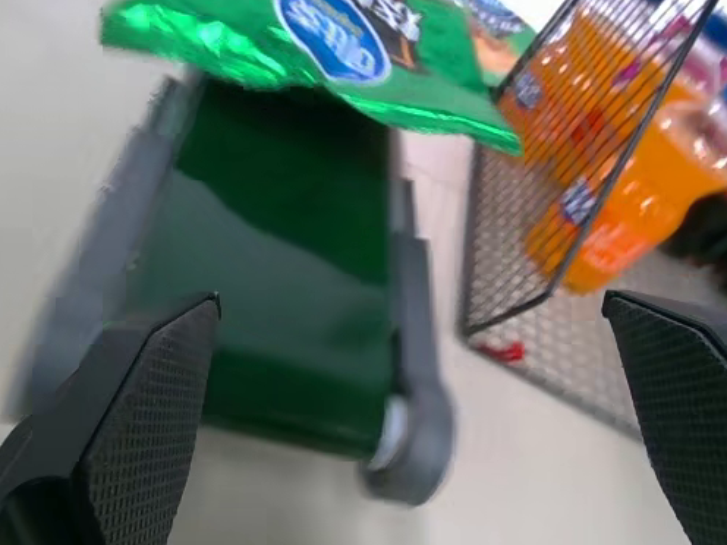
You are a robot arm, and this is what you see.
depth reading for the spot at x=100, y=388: 0.07 m
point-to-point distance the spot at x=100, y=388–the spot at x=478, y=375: 0.25 m
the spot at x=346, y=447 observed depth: 0.16 m
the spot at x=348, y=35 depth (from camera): 0.22 m
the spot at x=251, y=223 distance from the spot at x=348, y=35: 0.09 m
